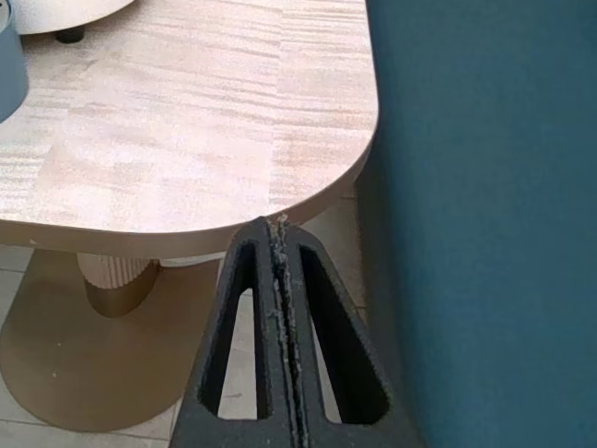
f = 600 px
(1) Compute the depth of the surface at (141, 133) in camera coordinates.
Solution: 14.3in
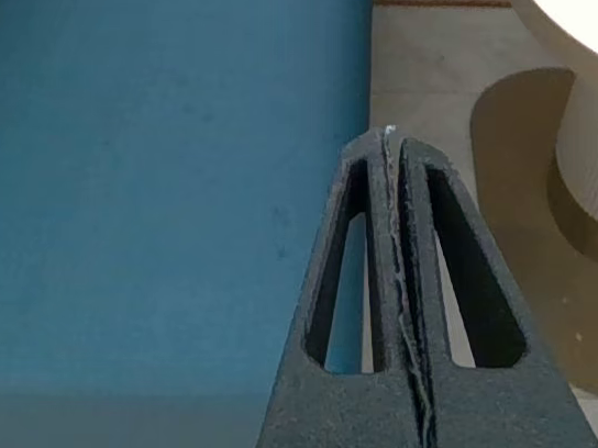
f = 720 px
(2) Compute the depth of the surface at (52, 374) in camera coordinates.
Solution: 22.7in
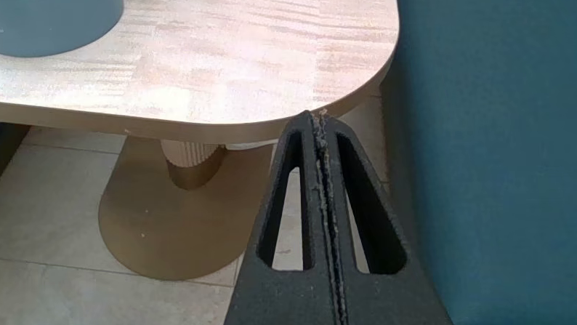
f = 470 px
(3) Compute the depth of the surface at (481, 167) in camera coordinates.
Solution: 28.0in
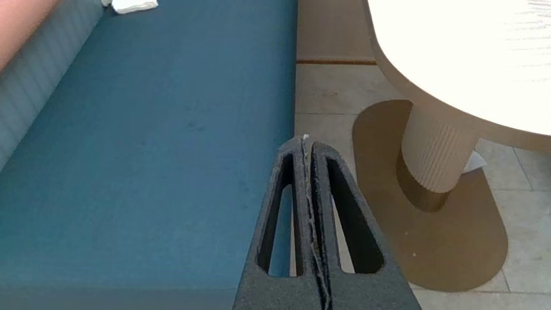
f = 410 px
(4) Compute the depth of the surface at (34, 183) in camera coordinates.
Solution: 26.2in
